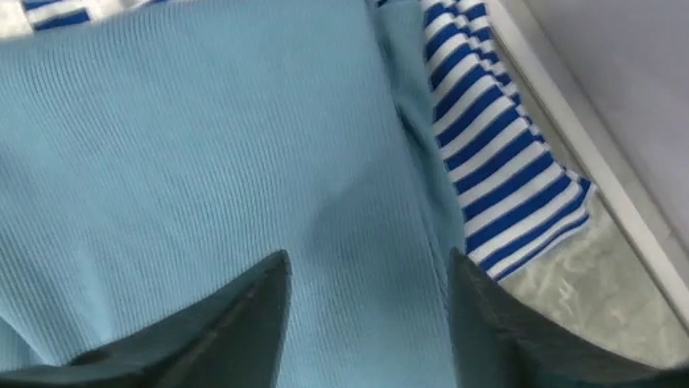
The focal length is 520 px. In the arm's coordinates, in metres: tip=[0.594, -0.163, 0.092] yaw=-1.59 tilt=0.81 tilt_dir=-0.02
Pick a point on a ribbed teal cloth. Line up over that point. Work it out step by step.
Ribbed teal cloth: at (151, 149)
Where the gripper would land: (369, 255)
Gap right in the image ≈ -0.067 m
Gap up in the image ≈ 0.033 m
Image right, in the arm's axes = (cos(yaw), sin(yaw)) = (cos(-1.59), sin(-1.59)) = (-0.019, -1.000)
Image up, in the arm's axes = (-sin(yaw), cos(yaw)) = (1.000, -0.019)
Move = gap right × image right + gap up × image up = -0.067 × (-0.019, -1.000) + 0.033 × (1.000, -0.019) = (0.034, 0.066) m
New position = tip + move = (0.594, -0.163) + (0.034, 0.066) = (0.628, -0.097) m
Distance to move = √(0.034² + 0.066²) = 0.074 m
Lined up before the move (within 0.02 m)? 0.074 ≥ 0.02, so no
